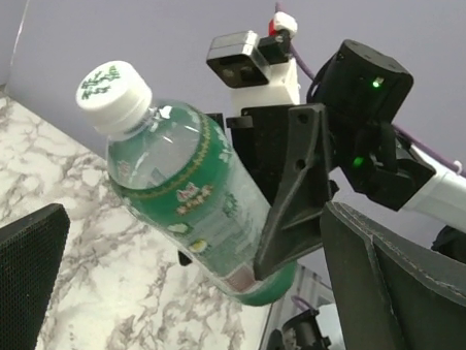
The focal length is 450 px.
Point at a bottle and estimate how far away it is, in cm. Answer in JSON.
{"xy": [184, 186], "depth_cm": 21.3}
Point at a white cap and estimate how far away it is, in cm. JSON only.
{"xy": [114, 94], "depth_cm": 18.9}
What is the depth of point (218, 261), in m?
0.27
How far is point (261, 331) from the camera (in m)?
0.79
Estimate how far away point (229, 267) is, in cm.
27.6
